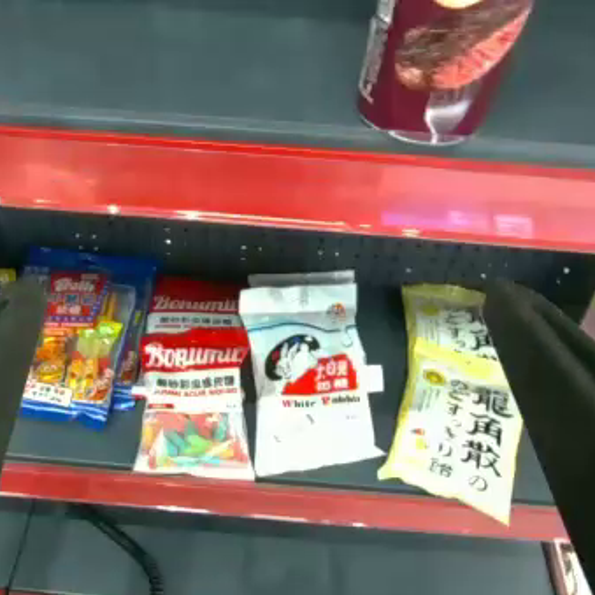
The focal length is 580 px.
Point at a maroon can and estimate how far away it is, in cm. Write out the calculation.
Pixel: (439, 62)
Opposite edges: (362, 73), (502, 73)
Apparent size = 502 - 362 = 140 px
True size ≈ 6.1 cm
Depth = focal length · true size / apparent size = 580 · 6.1 / 140 = 25.3 cm
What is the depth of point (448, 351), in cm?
69.9
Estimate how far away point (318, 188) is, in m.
0.29
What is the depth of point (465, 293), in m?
0.76
